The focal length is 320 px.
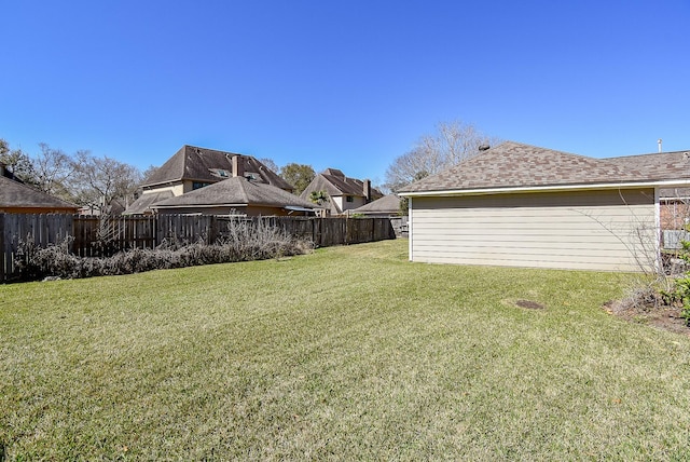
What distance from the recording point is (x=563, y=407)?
8.15ft

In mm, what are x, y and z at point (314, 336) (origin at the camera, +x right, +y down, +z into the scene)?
(-383, 1310, 4008)

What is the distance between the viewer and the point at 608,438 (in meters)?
2.12

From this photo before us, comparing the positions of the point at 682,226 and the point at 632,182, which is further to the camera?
the point at 632,182

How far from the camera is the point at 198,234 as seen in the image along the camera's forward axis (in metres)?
11.4

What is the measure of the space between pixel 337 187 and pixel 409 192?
33568 mm

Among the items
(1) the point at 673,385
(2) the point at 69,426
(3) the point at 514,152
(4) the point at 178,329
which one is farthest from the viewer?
(3) the point at 514,152

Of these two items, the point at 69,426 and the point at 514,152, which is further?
the point at 514,152

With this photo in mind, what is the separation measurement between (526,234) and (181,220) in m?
11.0

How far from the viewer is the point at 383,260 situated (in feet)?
35.7

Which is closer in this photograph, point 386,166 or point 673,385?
point 673,385

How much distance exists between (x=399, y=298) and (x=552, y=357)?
2.76m

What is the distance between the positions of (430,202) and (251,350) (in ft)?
26.5

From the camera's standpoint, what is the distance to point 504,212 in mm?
9422

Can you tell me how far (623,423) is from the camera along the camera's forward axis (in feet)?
7.46

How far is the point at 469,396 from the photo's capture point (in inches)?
104

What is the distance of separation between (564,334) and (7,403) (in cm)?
560

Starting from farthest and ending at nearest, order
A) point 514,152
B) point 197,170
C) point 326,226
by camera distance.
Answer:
point 197,170 > point 326,226 > point 514,152

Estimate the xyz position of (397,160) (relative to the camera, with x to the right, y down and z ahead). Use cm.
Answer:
(658, -889, 4047)

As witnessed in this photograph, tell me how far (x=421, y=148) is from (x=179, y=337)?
34032 mm

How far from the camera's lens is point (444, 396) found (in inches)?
104

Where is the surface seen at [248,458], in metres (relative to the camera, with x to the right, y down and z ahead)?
(-0.59, 1.38, 1.96)

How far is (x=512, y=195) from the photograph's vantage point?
367 inches
